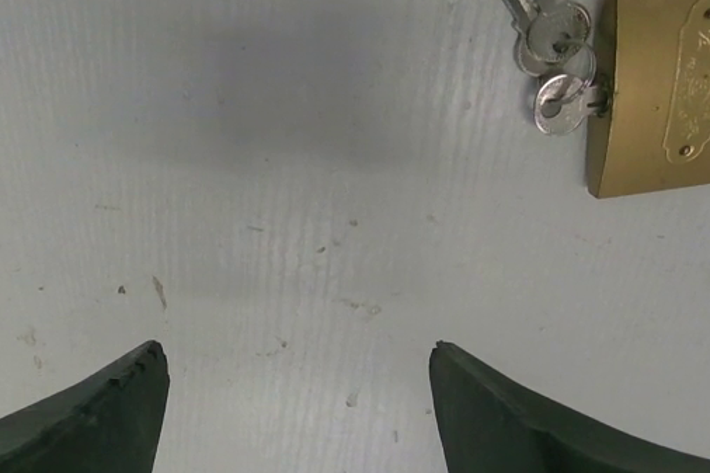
The off-center distance of the brass padlock at x=672, y=32 from the gripper centerline is 110 millimeters to the right.
To reach the key at x=563, y=105, the hand has to go right.
The distance between the camera and the key at x=563, y=105 comes out to 179 millimeters.
The camera is separated from the brass padlock at x=672, y=32 by 160 millimeters.
